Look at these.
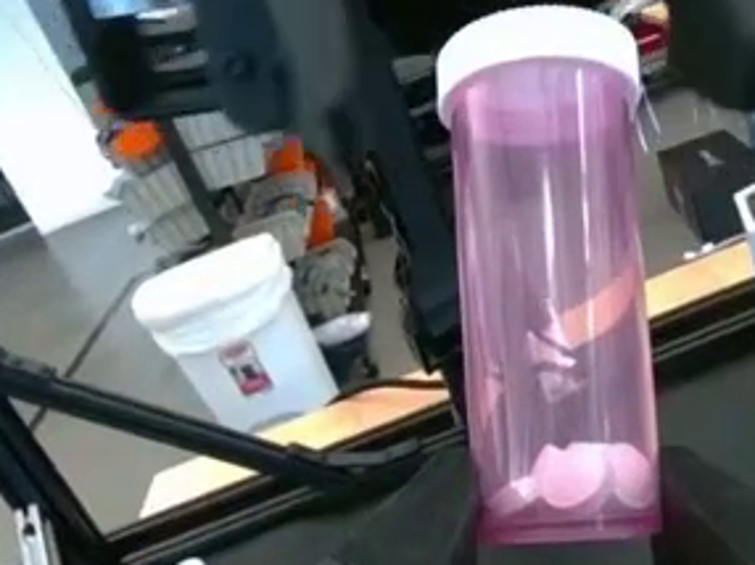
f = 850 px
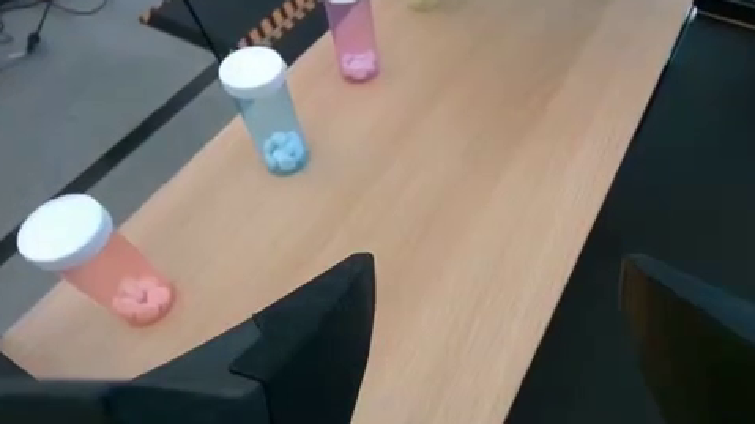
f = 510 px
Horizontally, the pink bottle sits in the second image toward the left.
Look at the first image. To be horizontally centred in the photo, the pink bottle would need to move left.
